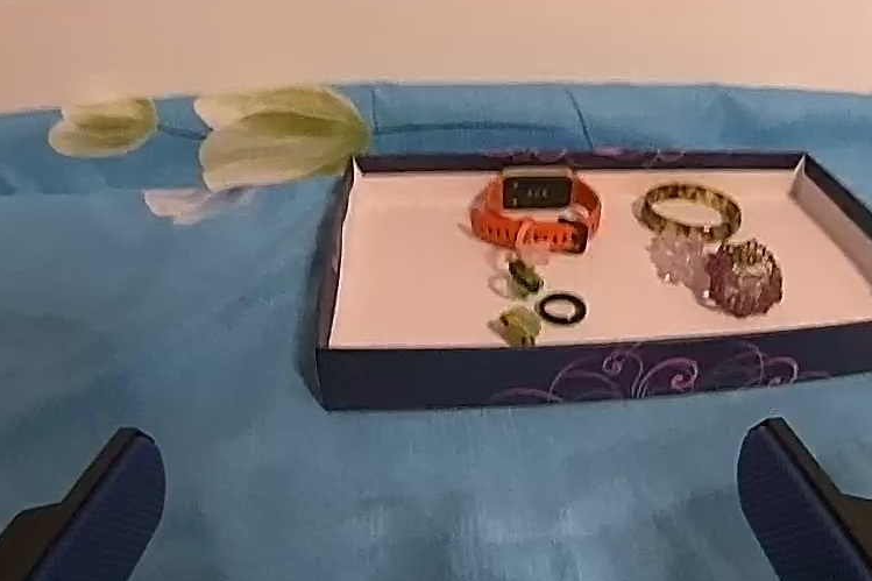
Operator: Moving the shallow dark blue box @ column 770, row 346 so it sits at the orange watch: farther from the camera, or closer to the camera?
(a) closer
(b) farther
Robot: (b)
Operator: In the photo, is the shallow dark blue box @ column 770, row 346 right or left of the orange watch?
(a) right
(b) left
Robot: (a)
Operator: Does the orange watch measure wider than 5 cm?
(a) No
(b) Yes
Robot: (b)
Operator: Compared to the shallow dark blue box @ column 770, row 346, is the orange watch down or up on screen?
(a) up
(b) down
Robot: (a)
